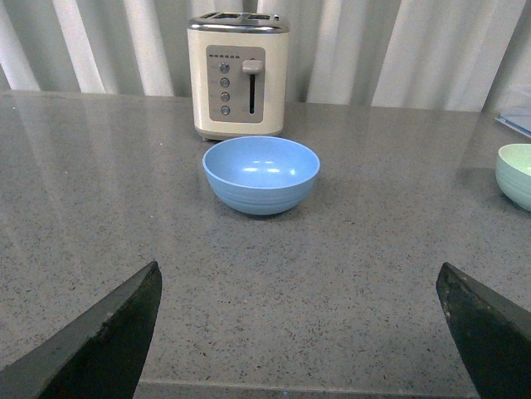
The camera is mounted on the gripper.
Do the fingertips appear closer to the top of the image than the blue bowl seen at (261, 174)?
no
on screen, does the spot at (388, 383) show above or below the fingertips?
below
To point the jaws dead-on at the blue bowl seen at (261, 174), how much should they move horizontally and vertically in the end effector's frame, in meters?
left: 0.013 m, down: 0.117 m
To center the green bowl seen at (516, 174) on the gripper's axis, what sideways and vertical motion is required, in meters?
right: 0.289 m, down: 0.093 m
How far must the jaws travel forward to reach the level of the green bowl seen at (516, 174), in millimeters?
~276 mm
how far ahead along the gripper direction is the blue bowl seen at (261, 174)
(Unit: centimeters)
~32.7 cm
